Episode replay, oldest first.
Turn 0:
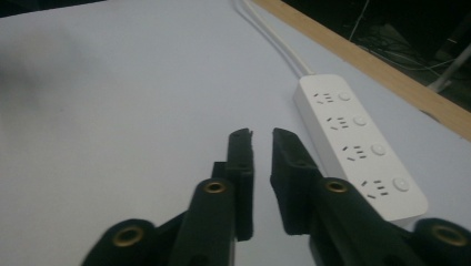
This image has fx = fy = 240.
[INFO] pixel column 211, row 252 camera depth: 5.0 centimeters
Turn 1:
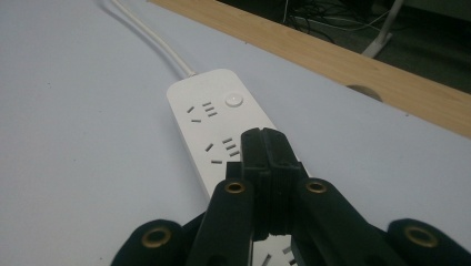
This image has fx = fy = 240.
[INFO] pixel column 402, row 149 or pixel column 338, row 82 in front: Pixel column 402, row 149
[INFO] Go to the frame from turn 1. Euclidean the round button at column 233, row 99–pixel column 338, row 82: 15.4 centimeters
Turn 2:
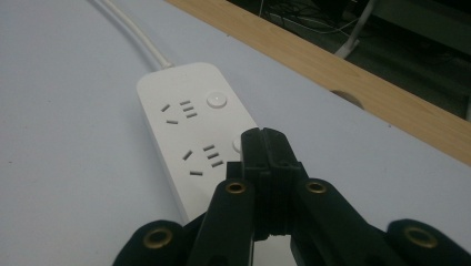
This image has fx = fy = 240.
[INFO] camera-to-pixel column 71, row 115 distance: 19.1 centimeters
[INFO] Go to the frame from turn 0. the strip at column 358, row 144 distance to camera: 25.8 centimeters
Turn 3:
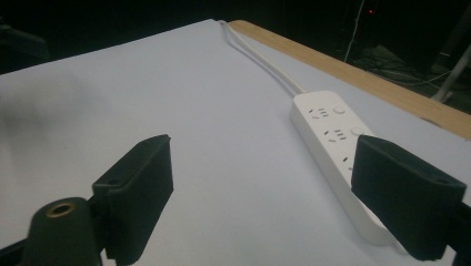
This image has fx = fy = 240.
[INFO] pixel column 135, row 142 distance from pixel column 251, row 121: 16.0 centimeters
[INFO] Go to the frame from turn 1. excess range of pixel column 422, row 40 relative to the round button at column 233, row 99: 113.1 centimeters
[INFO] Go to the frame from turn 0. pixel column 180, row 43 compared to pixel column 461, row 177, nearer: Pixel column 461, row 177
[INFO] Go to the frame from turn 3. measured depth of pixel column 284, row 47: 54.9 centimeters
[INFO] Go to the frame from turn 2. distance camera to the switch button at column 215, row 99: 17.5 centimeters
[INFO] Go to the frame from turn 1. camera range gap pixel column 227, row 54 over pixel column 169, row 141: 7.3 centimeters
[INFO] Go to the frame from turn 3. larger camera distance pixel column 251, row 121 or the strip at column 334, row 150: Pixel column 251, row 121
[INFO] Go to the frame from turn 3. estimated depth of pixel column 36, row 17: 50.4 centimeters
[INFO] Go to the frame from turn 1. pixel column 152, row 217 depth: 17.7 centimeters
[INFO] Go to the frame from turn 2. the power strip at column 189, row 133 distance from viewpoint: 15.7 centimeters
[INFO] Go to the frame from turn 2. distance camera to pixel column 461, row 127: 27.1 centimeters
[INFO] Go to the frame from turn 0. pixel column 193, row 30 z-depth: 43.9 centimeters
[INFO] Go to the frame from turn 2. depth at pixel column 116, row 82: 21.7 centimeters
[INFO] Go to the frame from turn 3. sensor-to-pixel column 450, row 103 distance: 131.0 centimeters
